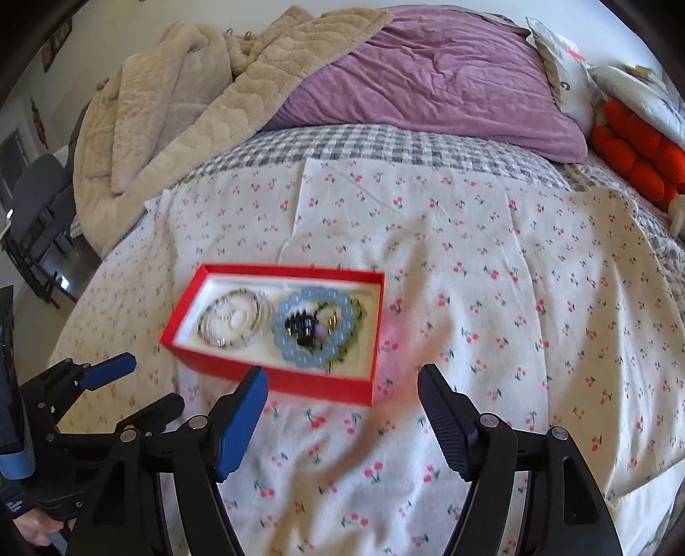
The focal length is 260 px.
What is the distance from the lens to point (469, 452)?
64 millimetres

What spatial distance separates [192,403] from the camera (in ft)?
0.67

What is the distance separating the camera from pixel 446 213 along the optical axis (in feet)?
0.99

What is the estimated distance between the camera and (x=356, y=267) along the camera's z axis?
0.27 metres

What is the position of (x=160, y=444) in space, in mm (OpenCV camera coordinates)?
(-60, 47, 62)

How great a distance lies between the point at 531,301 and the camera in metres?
0.22

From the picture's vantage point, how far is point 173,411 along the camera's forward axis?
5.33 inches

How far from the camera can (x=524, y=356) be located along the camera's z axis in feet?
0.63

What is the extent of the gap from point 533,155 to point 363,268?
46.1cm

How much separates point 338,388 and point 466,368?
110 mm

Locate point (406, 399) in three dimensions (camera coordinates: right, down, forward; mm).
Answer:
(48, 74, 186)

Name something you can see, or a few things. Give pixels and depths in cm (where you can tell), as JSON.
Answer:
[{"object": "pale blue bead bracelet", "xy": [317, 322]}, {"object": "orange cushion", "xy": [638, 158]}, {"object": "red box", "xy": [274, 378], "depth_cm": 17.7}, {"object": "beige blanket", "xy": [171, 107], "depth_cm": 47.1}, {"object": "purple duvet", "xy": [428, 81], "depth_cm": 39.8}, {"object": "dark chair", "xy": [38, 205]}]

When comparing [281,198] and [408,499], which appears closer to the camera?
[408,499]

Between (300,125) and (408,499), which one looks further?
(300,125)

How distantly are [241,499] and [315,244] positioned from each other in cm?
26.6

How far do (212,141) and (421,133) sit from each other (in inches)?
17.75

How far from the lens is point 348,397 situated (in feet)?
0.60
